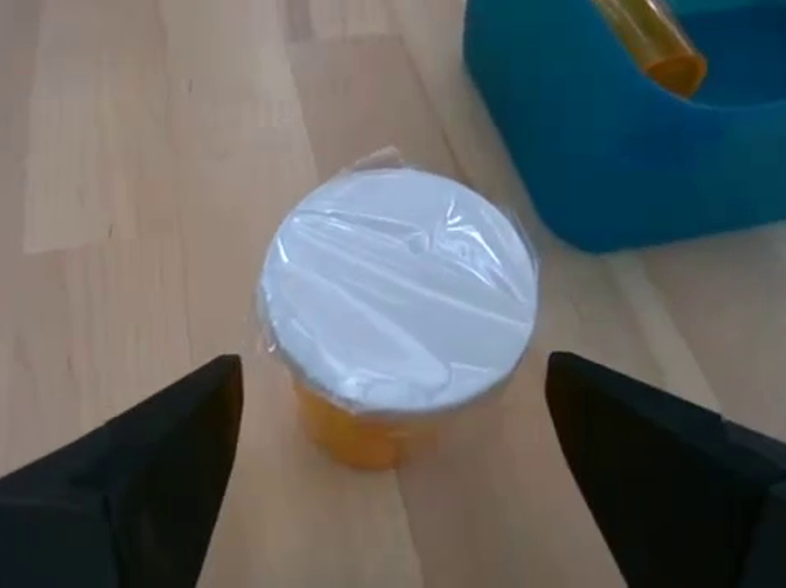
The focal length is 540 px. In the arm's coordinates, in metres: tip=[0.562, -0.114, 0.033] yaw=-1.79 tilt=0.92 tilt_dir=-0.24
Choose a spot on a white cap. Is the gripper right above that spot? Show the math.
White cap: pixel (397, 297)
Spot straight below the gripper: (407, 382)
Gap right in the picture ≈ -0.004 m
Gap up in the picture ≈ 0.004 m
Picture right, in the arm's axes = (cos(yaw), sin(yaw)) = (cos(-1.79), sin(-1.79)) = (-0.217, -0.976)
Picture up, in the arm's axes = (-sin(yaw), cos(yaw)) = (0.976, -0.217)
Move = gap right × picture right + gap up × picture up = -0.004 × (-0.217, -0.976) + 0.004 × (0.976, -0.217) = (0.005, 0.003) m
New position = tip + move = (0.562, -0.114) + (0.005, 0.003) = (0.567, -0.111) m
Distance to move = √(0.005² + 0.003²) = 0.006 m
Lined up (within 0.02 m)? 0.006 < 0.02, so yes
